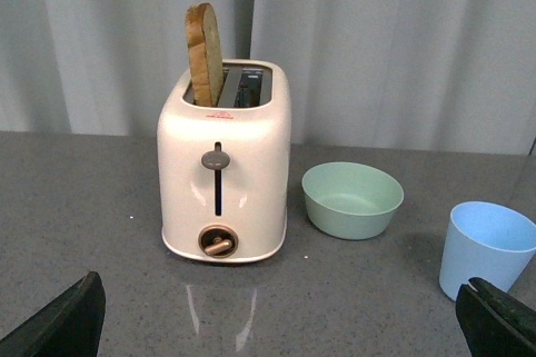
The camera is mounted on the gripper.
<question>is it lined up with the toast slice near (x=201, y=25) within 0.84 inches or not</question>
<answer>nope</answer>
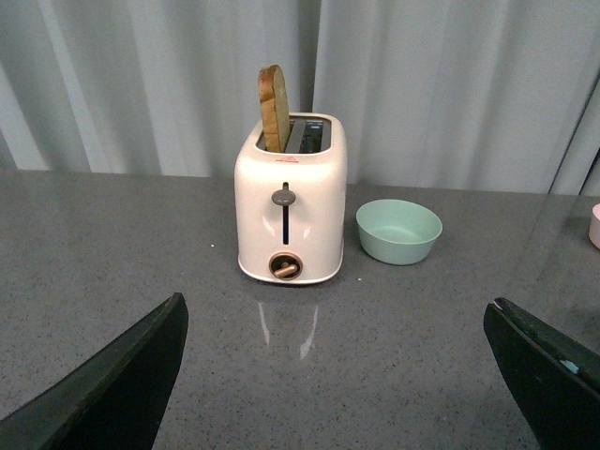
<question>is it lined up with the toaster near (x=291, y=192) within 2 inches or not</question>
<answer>nope</answer>
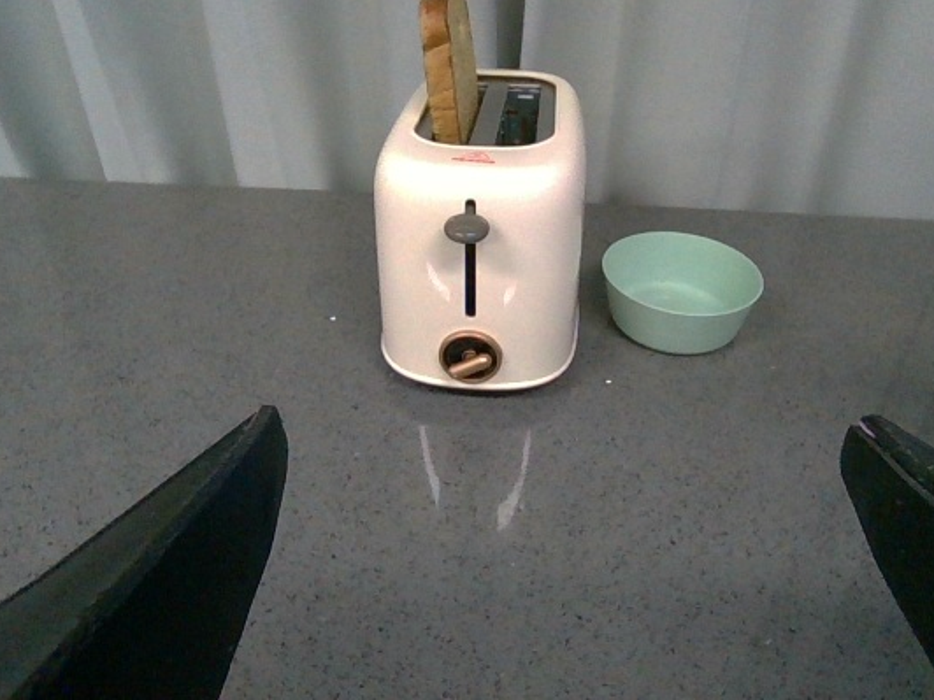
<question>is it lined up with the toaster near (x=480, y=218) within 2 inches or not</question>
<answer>nope</answer>
